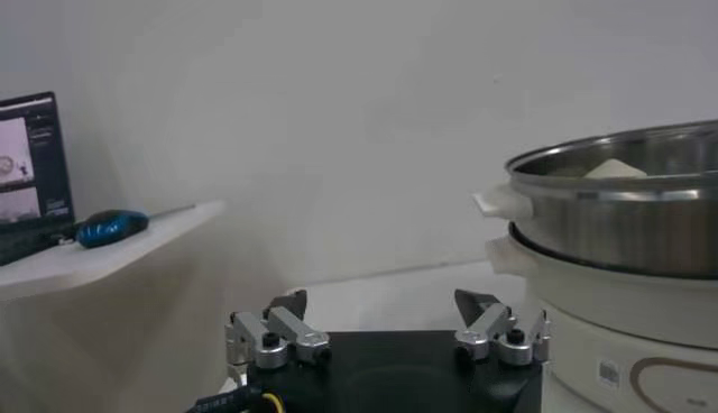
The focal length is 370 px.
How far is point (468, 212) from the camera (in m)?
0.700
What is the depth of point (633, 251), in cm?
27.2
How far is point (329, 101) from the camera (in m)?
0.681
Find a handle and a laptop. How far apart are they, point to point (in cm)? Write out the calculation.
Handle: pixel (502, 202), depth ≈ 36.3 cm
Laptop: pixel (36, 200), depth ≈ 66.8 cm
Difference in the image plane ≈ 73.6 cm
Depth difference = 66.8 − 36.3 = 30.5 cm
Straight-line distance = √(difference in the image plane² + depth difference²) = √(73.6² + 30.5²) = 79.7 cm
